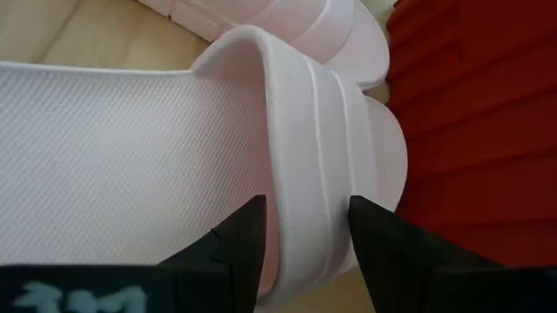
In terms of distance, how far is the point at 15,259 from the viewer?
0.088m

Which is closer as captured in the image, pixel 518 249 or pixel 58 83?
pixel 58 83

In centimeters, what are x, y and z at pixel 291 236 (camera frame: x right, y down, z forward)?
(0.3, 2.4, 8.7)

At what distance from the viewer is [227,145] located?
0.130m

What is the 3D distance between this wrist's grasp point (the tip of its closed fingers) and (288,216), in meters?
0.024

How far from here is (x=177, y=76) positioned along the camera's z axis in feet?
0.403

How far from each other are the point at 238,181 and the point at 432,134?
131 millimetres

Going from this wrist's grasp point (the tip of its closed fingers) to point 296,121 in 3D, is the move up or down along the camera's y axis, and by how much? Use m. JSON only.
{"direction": "up", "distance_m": 0.031}

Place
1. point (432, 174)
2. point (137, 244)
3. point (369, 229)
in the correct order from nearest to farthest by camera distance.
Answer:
point (369, 229) → point (137, 244) → point (432, 174)

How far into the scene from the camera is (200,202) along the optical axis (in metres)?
0.120

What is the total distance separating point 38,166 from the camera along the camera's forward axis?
96mm

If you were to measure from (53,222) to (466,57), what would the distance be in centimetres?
22.9

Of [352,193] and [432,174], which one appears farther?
[432,174]

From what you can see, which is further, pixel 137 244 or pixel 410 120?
pixel 410 120

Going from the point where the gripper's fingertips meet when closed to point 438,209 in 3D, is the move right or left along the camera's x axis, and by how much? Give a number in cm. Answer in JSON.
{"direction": "right", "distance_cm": 8.2}

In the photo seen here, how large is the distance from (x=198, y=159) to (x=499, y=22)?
189 mm

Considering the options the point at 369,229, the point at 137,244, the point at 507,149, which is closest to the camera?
the point at 369,229

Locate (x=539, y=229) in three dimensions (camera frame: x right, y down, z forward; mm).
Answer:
(110, 31, 118)

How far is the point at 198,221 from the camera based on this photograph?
118 mm

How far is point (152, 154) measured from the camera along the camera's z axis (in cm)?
11.5

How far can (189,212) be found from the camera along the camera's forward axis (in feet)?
0.384

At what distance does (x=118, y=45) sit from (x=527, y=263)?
0.202 meters

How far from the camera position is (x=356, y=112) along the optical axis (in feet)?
0.394

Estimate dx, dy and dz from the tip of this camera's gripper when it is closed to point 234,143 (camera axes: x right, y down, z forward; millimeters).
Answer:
(-32, -25, 22)

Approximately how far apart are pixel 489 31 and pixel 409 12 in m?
0.094

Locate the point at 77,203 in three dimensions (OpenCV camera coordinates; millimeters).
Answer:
(-72, 17, 99)

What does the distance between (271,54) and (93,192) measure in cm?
8.2
